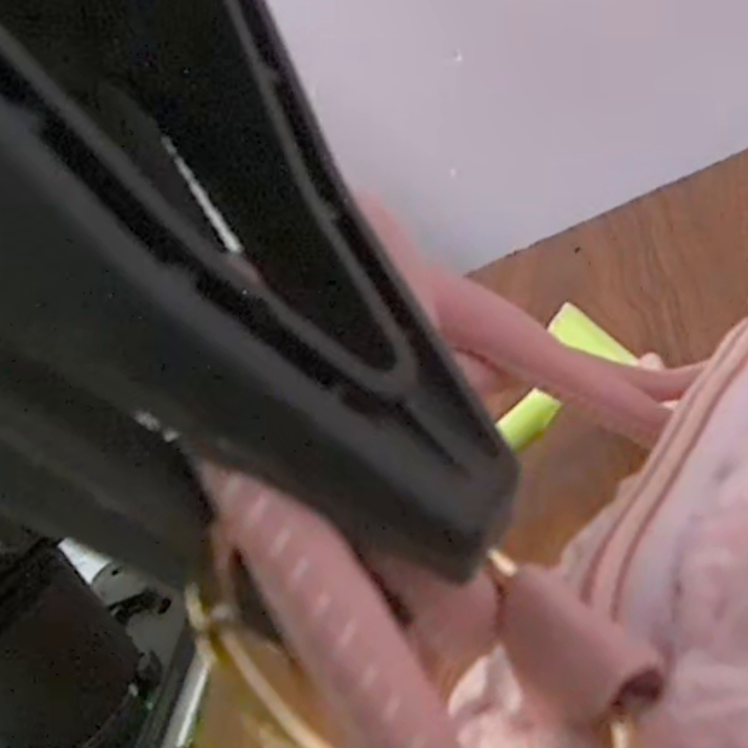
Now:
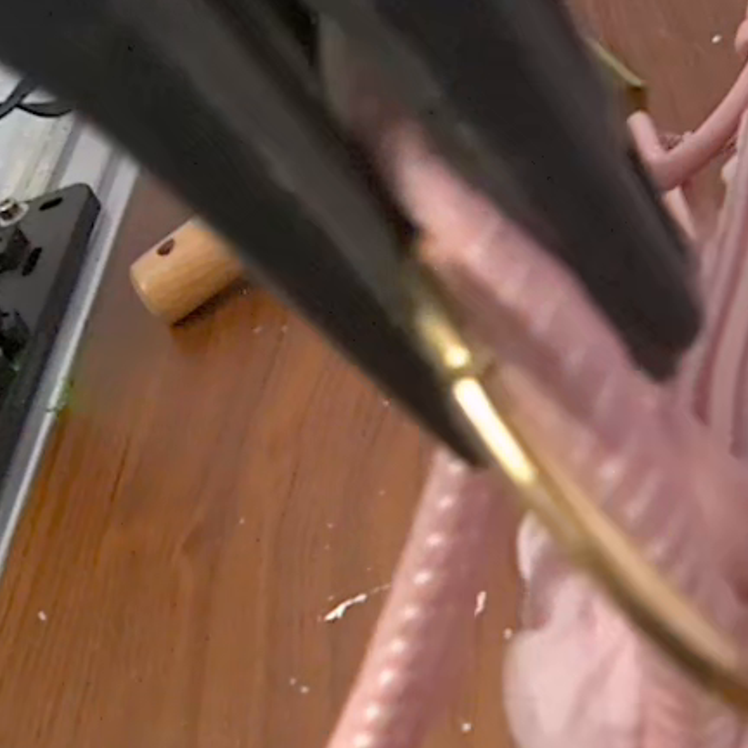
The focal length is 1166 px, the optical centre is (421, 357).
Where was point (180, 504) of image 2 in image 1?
out of view
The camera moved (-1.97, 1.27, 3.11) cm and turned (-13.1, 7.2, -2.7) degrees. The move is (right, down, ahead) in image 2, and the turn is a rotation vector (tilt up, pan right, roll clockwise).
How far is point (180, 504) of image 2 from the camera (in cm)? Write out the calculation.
Match in image 1: out of view, so can't triangulate
Estimated depth ≈ 33.6 cm
